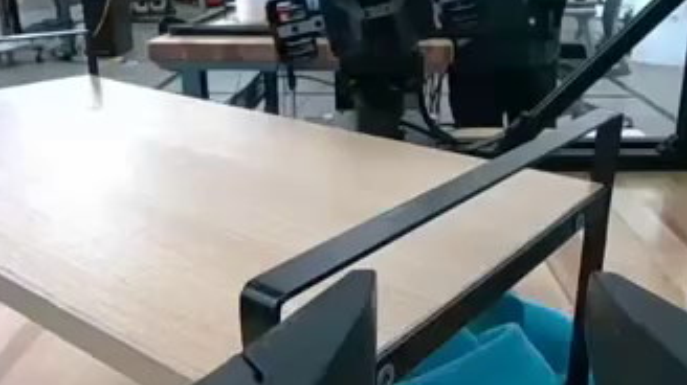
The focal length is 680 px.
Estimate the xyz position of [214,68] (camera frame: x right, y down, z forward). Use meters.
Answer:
(-0.318, -0.315, 1.765)

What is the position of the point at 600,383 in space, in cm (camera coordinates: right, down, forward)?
(3.7, 2.8, 9.5)

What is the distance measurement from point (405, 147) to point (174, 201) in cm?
12.1

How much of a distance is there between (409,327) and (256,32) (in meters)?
1.772

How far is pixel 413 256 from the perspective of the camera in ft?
0.726

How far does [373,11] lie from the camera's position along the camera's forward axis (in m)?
0.576

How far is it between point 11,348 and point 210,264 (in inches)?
11.31

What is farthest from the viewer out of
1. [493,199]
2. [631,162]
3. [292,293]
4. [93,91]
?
[631,162]

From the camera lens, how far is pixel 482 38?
1.801 m

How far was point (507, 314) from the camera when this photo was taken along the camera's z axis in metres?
0.360

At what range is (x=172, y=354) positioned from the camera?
174 millimetres

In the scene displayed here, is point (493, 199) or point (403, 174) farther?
point (403, 174)

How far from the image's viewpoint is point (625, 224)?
58.8 cm

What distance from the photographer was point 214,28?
75.91 inches

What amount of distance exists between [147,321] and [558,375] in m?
0.219

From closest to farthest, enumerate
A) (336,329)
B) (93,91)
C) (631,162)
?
(336,329) < (93,91) < (631,162)

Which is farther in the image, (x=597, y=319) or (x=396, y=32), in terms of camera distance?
(x=396, y=32)

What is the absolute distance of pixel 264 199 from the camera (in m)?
0.274

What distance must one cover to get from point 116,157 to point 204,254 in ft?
0.419

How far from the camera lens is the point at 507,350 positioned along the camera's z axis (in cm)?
31.5

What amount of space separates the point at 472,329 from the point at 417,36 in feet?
1.078

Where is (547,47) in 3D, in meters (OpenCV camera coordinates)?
(0.556, -0.396, 1.789)

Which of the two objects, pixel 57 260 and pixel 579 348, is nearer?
pixel 57 260
